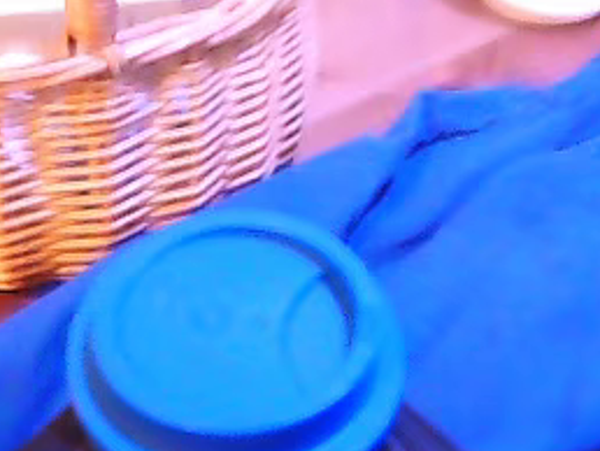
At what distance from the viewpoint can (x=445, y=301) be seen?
38.3 centimetres

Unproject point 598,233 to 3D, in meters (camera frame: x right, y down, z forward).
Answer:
(0.107, 0.003, 0.394)

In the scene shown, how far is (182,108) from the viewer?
0.37 m

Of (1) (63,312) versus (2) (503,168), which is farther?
(2) (503,168)

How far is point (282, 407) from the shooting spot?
0.304 feet

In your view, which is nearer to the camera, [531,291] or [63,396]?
[63,396]

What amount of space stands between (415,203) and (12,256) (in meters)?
0.16

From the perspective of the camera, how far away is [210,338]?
10.0cm

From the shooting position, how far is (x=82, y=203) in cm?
37.3

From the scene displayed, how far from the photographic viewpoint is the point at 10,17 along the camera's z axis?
35.4 cm

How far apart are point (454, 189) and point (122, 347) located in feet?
1.15

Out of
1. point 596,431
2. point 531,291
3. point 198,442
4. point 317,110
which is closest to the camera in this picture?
point 198,442

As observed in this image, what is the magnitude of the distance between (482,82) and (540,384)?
229 millimetres

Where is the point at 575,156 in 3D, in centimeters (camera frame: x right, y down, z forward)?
(11.0, -2.8, 43.6)

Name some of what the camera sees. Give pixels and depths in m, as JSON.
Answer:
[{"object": "dark blue capsule", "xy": [236, 354], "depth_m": 0.098}]

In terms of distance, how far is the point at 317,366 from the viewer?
0.321ft

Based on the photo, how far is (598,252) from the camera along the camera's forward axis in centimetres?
38.6

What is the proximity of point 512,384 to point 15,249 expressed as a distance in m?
0.18
